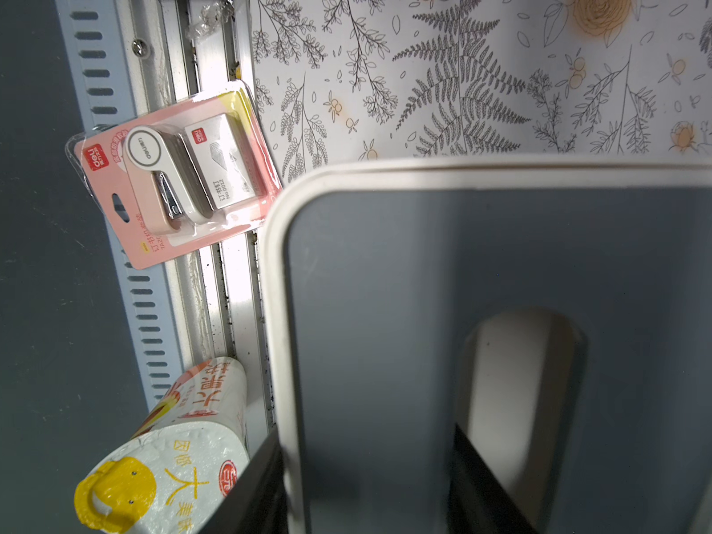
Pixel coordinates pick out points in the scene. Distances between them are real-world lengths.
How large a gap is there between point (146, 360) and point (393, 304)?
0.295 metres

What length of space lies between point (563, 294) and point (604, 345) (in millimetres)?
15

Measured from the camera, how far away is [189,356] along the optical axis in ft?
0.894

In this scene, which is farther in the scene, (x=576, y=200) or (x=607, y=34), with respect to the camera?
(x=607, y=34)

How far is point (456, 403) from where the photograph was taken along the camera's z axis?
0.073 meters

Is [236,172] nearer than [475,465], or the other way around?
[475,465]

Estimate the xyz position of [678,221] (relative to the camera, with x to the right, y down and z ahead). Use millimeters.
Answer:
(66, -9, 59)

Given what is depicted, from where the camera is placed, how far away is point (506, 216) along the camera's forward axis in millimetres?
62

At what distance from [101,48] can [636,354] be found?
326mm

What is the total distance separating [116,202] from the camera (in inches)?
9.22

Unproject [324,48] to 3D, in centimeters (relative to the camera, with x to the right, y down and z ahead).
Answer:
(-2.2, -14.5, 21.5)

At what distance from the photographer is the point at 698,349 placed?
65 millimetres

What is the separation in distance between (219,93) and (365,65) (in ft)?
0.349

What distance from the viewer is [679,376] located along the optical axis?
67 mm

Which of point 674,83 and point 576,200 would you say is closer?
point 576,200

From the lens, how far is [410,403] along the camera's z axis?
7.3 centimetres

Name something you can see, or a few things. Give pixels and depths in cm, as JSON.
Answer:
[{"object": "slate-grey lid", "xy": [392, 301], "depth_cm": 6.7}]

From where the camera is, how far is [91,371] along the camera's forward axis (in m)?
0.276
